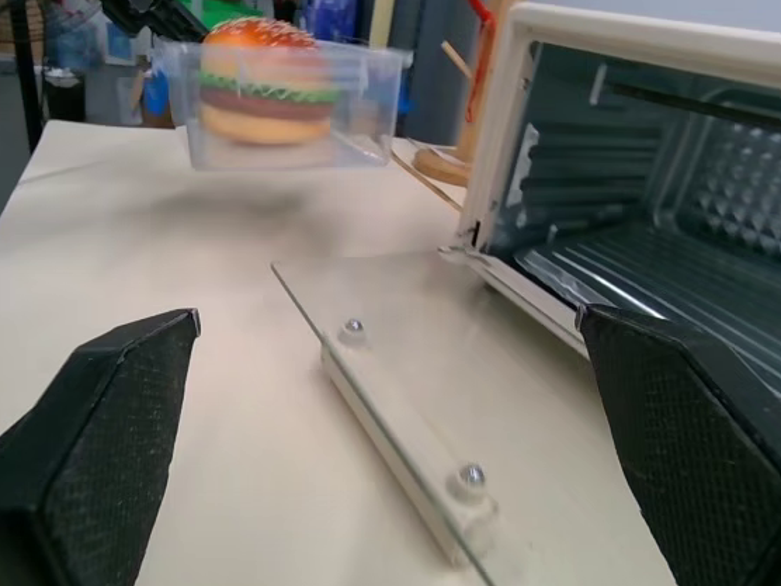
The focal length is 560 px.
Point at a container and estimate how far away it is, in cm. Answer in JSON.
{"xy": [305, 110], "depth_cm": 36.9}
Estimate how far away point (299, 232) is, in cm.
45.6
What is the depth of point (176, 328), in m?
0.091
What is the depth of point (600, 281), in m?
0.362
